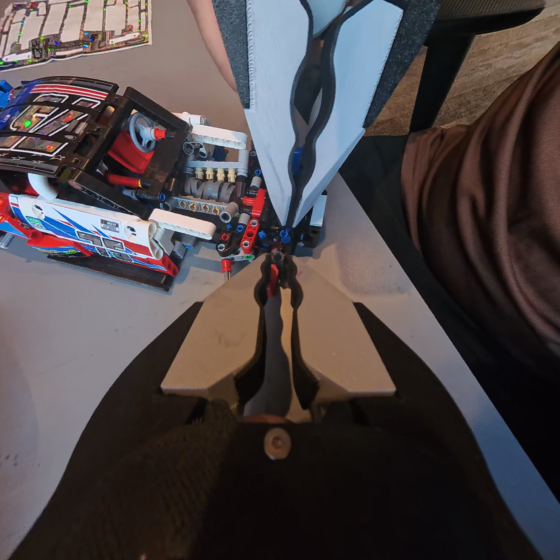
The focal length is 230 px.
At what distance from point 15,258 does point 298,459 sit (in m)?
0.26

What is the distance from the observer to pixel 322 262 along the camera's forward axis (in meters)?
0.17

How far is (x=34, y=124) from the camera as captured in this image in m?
0.13

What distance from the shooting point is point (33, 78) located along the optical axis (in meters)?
0.27

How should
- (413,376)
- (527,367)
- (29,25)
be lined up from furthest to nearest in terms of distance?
(29,25), (527,367), (413,376)

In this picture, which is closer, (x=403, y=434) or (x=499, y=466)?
(x=403, y=434)

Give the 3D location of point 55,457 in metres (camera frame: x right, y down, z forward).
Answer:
(-0.132, 0.104, 0.138)

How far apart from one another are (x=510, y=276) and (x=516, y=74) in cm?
179.1

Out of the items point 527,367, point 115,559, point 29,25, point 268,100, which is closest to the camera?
point 115,559

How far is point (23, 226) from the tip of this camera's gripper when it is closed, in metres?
0.17

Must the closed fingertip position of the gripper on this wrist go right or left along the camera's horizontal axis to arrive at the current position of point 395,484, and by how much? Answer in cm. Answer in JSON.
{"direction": "right", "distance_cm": 2.2}

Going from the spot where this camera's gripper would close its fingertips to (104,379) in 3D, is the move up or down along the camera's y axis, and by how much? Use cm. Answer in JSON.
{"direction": "down", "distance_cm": 7.9}

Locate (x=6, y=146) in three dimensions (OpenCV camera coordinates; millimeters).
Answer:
(-151, -73, 130)

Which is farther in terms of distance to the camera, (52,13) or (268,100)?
(52,13)

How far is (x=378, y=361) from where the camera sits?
0.07 m

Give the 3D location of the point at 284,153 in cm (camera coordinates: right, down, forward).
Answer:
(0.2, -6.4, 12.0)

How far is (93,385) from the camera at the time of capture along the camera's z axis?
0.494 ft

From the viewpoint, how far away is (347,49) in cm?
9.9

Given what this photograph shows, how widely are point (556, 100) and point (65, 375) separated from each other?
0.38 meters

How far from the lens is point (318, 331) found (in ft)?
0.27

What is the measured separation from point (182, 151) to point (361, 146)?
25.9 cm

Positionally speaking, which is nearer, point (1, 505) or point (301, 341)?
point (301, 341)

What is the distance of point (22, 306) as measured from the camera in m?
0.17

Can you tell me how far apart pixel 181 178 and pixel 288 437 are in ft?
0.55

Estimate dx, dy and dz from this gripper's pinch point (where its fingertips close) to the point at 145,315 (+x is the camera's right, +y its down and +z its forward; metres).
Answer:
(-0.094, 0.040, 0.013)

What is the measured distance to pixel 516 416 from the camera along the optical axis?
20.6cm

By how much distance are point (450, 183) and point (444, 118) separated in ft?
4.24
